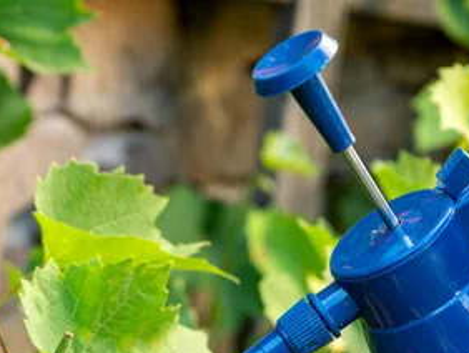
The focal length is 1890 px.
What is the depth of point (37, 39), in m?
0.932
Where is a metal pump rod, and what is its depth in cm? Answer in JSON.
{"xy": [371, 187], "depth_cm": 69.1}
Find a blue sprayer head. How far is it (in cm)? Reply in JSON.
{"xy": [421, 267], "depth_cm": 69.0}
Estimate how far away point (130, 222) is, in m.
0.805
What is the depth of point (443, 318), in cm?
69.3
